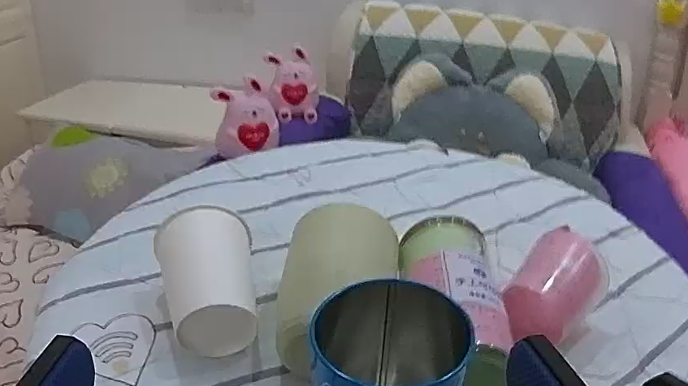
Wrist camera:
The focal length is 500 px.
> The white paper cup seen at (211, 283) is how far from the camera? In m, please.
0.302 m
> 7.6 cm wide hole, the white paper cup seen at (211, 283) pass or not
Yes
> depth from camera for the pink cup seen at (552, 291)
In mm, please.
287 mm
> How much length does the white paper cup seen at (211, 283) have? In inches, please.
4.1 in
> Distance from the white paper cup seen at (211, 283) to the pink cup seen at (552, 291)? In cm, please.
21.7 cm
